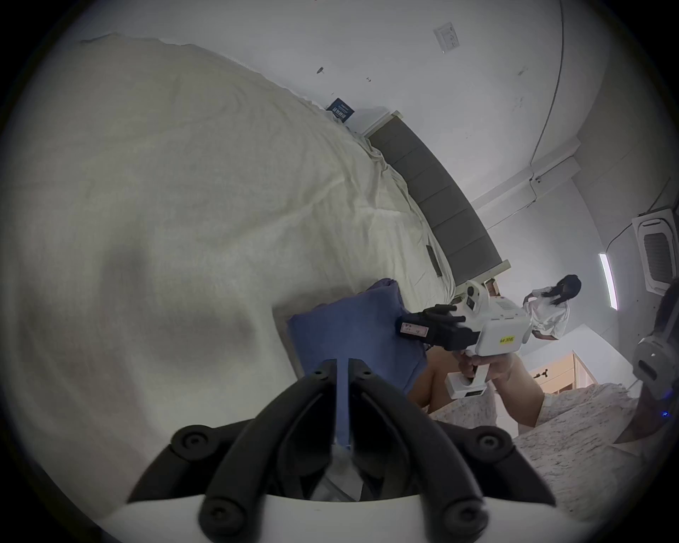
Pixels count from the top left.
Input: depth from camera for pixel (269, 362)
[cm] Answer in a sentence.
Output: Its depth is about 16.1 centimetres.
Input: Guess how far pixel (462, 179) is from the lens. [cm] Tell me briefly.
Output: Maybe 247.0 centimetres.
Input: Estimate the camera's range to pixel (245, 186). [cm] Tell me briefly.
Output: Around 22.6 centimetres.
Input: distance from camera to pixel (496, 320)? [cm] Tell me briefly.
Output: About 22.2 centimetres from the camera.
